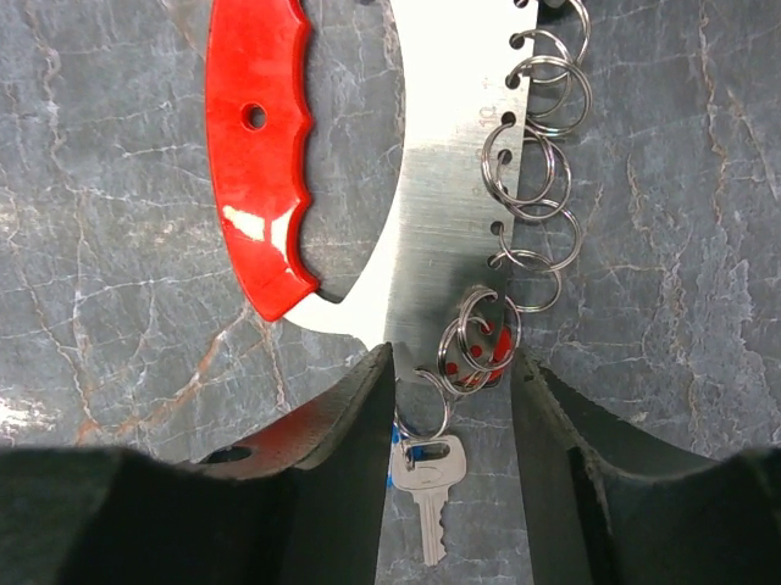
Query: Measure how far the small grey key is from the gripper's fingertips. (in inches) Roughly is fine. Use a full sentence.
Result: The separation between the fingertips and the small grey key measures 2 inches.
